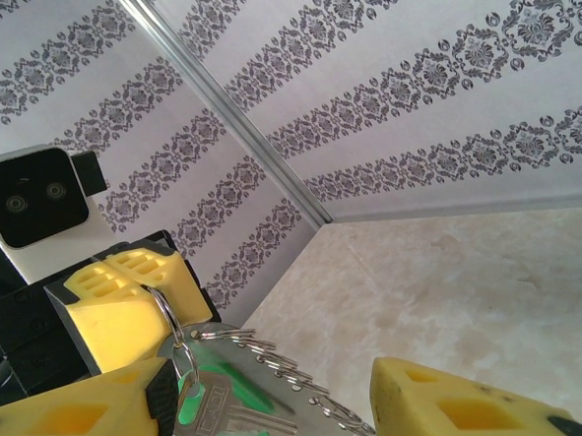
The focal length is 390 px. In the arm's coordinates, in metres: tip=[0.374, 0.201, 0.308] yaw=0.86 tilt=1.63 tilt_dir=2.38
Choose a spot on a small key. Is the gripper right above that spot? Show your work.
Small key: at (222, 412)
Spot straight below the gripper: below the picture
Offset right in the picture ≈ -0.038 m
Offset up in the picture ≈ 0.026 m
Picture right, in the arm's axes = (cos(yaw), sin(yaw)) = (cos(0.86), sin(0.86)) = (0.652, 0.758)
Picture up, in the arm's axes = (-sin(yaw), cos(yaw)) = (-0.758, 0.652)
Move = offset right * picture right + offset up * picture up = -0.038 * (0.652, 0.758) + 0.026 * (-0.758, 0.652) = (-0.044, -0.012) m
New position = tip + move = (0.374, 0.201) + (-0.044, -0.012) = (0.330, 0.189) m
Distance to move = sqrt((-0.044)^2 + (-0.012)^2) = 0.046 m
Lined up (within 0.02 m)? 0.046 >= 0.02, so no
